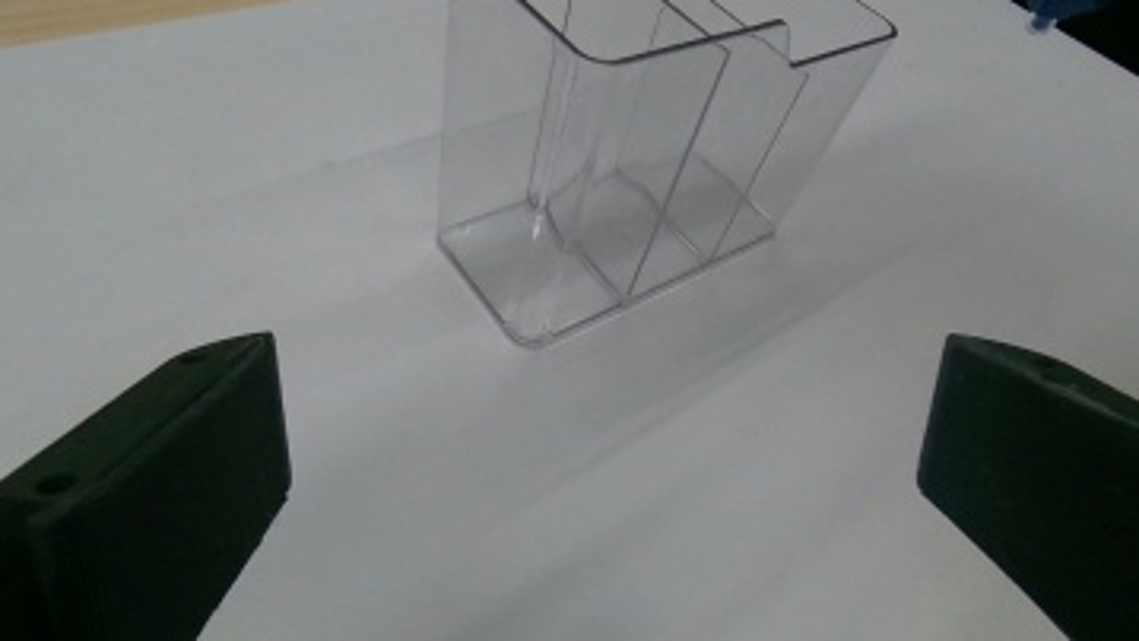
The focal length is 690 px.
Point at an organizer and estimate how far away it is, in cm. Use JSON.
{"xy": [648, 93], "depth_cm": 15.7}
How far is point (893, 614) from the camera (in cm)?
19.2
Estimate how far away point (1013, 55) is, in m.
0.418
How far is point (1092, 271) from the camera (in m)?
0.303
